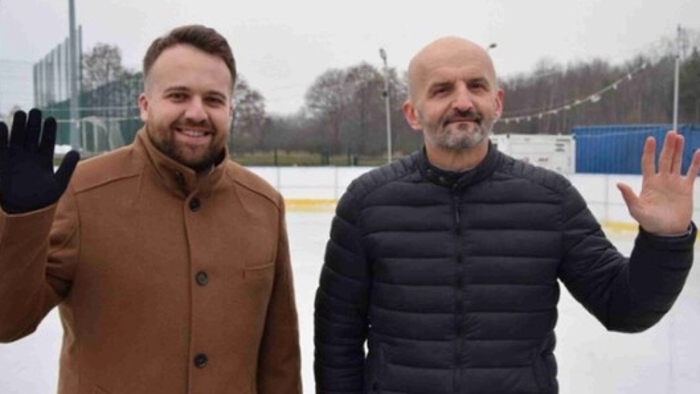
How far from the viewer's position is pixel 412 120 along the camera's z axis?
204 cm

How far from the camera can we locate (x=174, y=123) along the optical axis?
1.75 meters

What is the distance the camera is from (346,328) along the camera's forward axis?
2.00 meters

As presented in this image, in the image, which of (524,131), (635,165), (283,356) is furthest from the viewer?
(524,131)

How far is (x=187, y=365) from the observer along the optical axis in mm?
1758

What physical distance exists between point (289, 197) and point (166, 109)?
16429 mm

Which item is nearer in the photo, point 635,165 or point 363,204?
point 363,204

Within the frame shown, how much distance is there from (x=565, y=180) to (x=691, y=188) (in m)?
0.31

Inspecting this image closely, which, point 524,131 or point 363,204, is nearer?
point 363,204

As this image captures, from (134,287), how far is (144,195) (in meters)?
0.22

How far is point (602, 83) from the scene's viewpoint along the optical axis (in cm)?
4007

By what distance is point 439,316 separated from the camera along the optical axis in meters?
1.89

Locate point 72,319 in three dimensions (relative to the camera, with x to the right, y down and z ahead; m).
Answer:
(-0.63, 0.28, 1.74)

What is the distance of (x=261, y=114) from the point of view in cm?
3066

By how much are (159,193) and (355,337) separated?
632 mm

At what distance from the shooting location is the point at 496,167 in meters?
1.97

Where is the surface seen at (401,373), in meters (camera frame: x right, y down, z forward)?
(0.13, 0.43, 1.90)

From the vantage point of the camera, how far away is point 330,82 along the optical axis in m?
37.2

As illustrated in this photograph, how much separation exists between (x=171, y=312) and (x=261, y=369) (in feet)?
1.32

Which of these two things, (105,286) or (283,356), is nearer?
(105,286)

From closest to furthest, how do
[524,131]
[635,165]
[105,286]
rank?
1. [105,286]
2. [635,165]
3. [524,131]

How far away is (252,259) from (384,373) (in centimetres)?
44

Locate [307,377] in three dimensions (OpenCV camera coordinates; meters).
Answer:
(-0.25, 1.09, 4.67)
